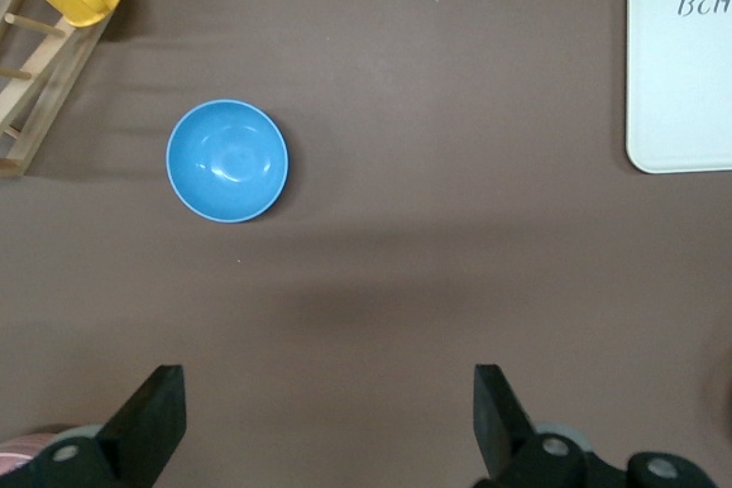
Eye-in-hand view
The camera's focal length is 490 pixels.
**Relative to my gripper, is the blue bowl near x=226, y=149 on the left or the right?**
To grasp the blue bowl near x=226, y=149, the jaws have to slide left.

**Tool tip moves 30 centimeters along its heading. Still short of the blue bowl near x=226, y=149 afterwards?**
Yep.

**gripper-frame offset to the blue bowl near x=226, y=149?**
The TCP reaches the blue bowl near x=226, y=149 after a tool-frame translation of 14.8 centimeters to the left, 7.3 centimeters up and 41.4 centimeters forward.

